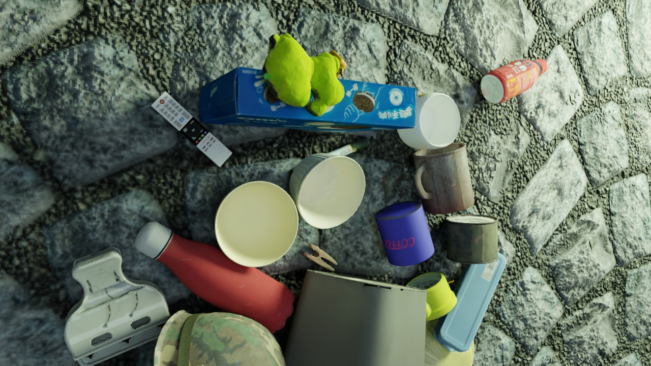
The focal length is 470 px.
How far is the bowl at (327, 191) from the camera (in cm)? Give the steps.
Opposite edges: (289, 189), (365, 189)
Actual size across the line of sight ≈ 11.6 cm
Size in the image = 365 - 289 = 76 px
Distance from the camera = focal length * actual size / size in the image = 470 * 11.6 / 76 = 71.7 cm
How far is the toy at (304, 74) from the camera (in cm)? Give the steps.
Opposite edges: (264, 61), (344, 92)
Actual size across the line of sight ≈ 9.2 cm
Size in the image = sqrt((344 - 264)^2 + (92 - 61)^2) = 86 px
Distance from the camera = focal length * actual size / size in the image = 470 * 9.2 / 86 = 50.3 cm
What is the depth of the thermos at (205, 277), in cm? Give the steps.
Opposite edges: (136, 235), (290, 315)
Actual size across the line of sight ≈ 24.3 cm
Size in the image = sqrt((290 - 136)^2 + (315 - 235)^2) = 174 px
Distance from the camera = focal length * actual size / size in the image = 470 * 24.3 / 174 = 65.6 cm
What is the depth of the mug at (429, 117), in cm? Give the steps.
Opposite edges: (397, 130), (459, 130)
Actual size across the line of sight ≈ 10.5 cm
Size in the image = 459 - 397 = 62 px
Distance from the camera = focal length * actual size / size in the image = 470 * 10.5 / 62 = 79.6 cm
